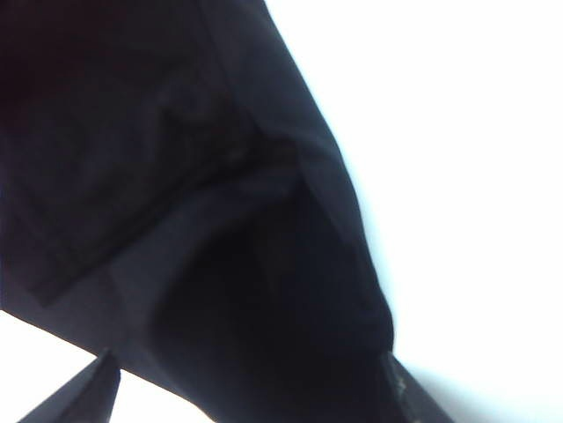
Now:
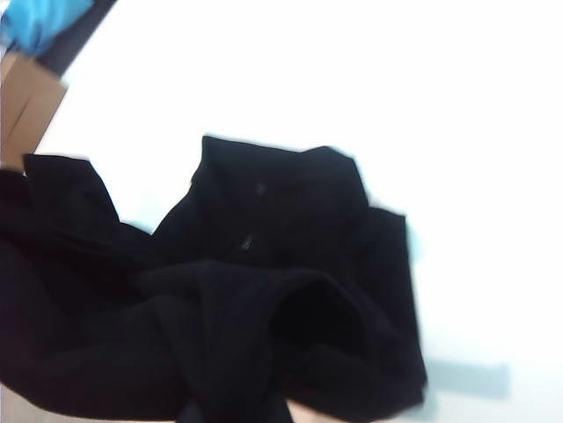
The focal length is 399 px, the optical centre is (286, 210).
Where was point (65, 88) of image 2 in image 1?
out of view
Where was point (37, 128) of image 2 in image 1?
out of view
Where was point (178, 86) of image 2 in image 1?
out of view
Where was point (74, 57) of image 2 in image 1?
out of view
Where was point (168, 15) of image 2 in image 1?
out of view
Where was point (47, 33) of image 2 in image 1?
out of view
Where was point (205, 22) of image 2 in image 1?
out of view
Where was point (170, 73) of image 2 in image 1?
out of view
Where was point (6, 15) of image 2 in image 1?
out of view
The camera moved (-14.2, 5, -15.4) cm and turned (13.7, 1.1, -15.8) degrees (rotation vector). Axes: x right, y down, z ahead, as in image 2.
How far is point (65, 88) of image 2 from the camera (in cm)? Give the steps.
Match in image 1: out of view, so can't triangulate
Depth ≈ 72.5 cm
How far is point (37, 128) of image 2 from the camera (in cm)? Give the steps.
Match in image 1: out of view, so can't triangulate
Depth ≈ 70.3 cm
